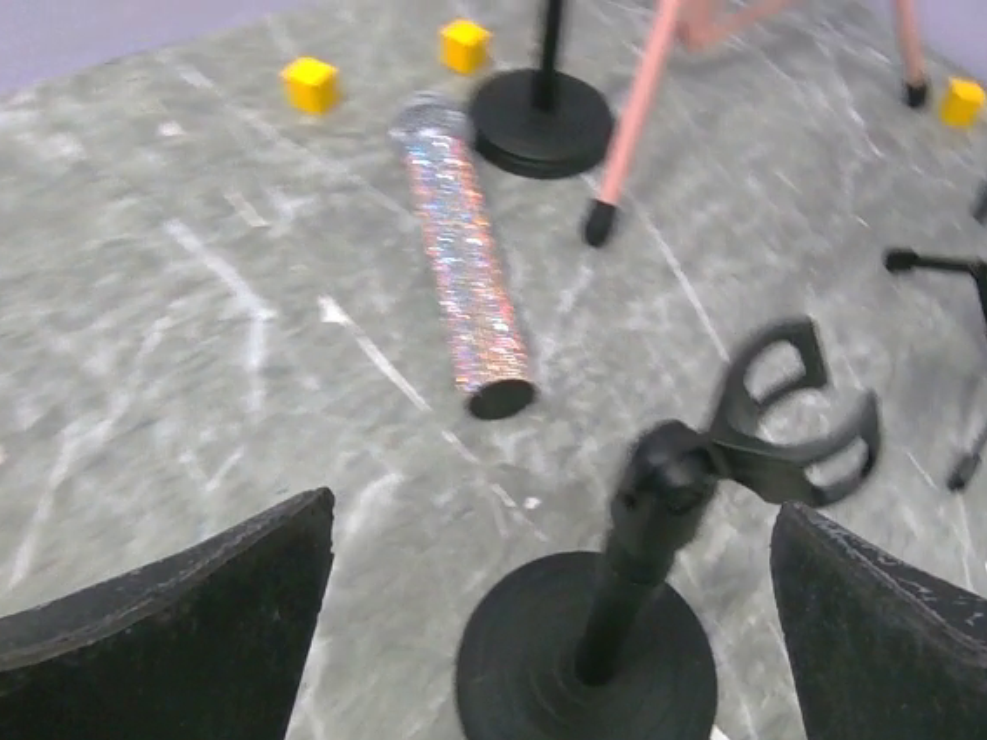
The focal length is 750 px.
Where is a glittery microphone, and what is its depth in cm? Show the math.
Position in the image: (432, 126)
Edges: (432, 264), (496, 247)
Size in pixels = √((496 − 432)² + (264 − 247)²) = 66 px
Physical size ≈ 3.7 cm
Distance from the camera = focal length × physical size ÷ size in pixels = 750 × 3.7 ÷ 66 = 42.0 cm
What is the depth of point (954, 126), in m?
0.621
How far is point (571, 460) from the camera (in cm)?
39.6
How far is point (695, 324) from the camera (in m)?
0.460
